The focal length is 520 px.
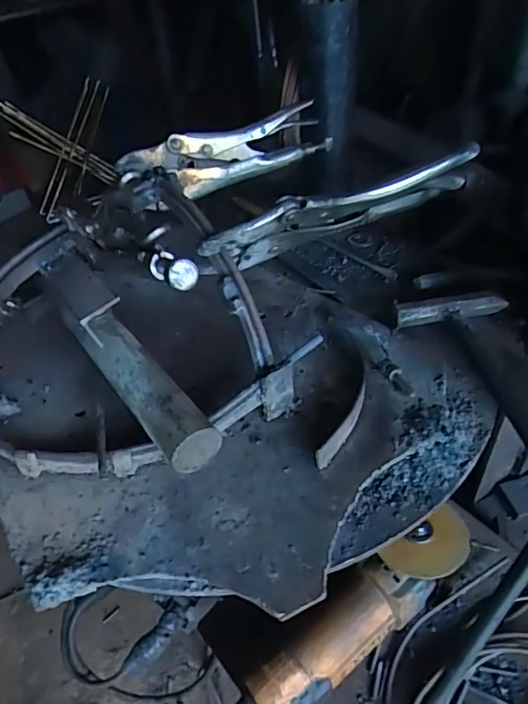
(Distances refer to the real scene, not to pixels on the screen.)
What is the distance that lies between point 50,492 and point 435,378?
265mm

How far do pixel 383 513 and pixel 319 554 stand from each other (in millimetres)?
61

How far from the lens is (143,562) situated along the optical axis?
277 millimetres

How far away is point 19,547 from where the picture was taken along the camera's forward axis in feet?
0.953

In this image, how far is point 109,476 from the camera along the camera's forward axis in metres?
0.321

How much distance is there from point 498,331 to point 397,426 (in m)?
0.175

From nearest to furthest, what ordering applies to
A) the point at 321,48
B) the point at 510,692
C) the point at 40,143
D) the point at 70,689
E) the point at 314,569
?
the point at 314,569 < the point at 321,48 < the point at 510,692 < the point at 70,689 < the point at 40,143

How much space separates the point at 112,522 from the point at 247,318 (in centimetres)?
14.5

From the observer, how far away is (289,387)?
344 mm

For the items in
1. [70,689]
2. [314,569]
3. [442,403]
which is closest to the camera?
[314,569]

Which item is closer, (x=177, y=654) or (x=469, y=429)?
(x=469, y=429)

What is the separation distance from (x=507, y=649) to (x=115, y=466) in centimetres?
44.4

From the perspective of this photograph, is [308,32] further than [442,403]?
Yes

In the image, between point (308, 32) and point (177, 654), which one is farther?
point (177, 654)

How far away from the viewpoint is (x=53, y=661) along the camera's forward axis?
103.9 cm

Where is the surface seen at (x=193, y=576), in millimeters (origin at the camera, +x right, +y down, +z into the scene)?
(-37, 118, 271)

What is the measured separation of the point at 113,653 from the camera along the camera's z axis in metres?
1.027

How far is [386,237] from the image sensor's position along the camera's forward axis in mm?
567

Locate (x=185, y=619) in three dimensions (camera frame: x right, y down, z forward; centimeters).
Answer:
(-11.4, 38.4, 74.3)

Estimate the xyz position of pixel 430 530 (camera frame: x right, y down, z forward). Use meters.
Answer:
(0.168, 0.179, 0.519)

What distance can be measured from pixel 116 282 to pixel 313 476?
0.284 metres

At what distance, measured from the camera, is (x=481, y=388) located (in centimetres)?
38.5

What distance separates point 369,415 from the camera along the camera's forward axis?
347 mm
